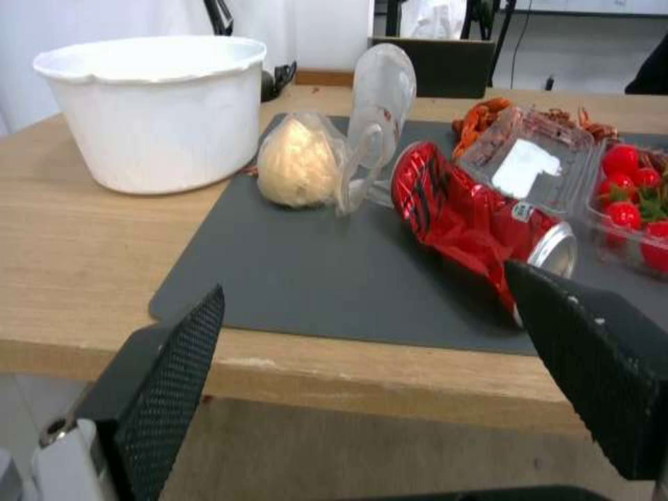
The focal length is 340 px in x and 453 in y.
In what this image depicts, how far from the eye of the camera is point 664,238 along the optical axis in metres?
0.247

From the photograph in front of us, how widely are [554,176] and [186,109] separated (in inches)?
14.96

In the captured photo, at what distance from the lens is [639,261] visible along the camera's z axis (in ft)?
0.860

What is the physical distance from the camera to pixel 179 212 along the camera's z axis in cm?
34.2

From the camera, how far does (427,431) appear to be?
42.33 inches

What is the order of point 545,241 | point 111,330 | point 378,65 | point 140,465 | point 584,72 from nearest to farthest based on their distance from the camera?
point 140,465
point 545,241
point 111,330
point 378,65
point 584,72

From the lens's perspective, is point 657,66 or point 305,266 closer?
point 305,266

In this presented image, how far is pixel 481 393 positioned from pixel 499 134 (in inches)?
11.47

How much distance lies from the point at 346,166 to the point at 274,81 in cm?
41.0

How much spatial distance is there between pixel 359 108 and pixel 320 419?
2.947 ft

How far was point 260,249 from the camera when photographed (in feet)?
0.964

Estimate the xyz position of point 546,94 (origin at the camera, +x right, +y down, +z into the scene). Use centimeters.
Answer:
(44.9, -25.0, 70.2)

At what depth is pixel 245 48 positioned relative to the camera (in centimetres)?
44.6

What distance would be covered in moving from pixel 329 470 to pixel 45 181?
2.912ft

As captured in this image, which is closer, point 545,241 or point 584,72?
point 545,241

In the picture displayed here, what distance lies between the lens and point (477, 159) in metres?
0.359

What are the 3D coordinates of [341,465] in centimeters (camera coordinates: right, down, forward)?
(2.6, 48.0, 101.3)

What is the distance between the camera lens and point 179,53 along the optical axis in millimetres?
470

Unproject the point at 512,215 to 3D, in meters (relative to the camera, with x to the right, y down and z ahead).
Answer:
(0.118, -0.019, 0.221)

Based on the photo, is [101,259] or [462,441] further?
[462,441]

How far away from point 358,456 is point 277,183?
0.886 metres

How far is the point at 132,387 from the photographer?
0.249ft

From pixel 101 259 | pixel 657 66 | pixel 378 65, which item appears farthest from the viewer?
pixel 657 66
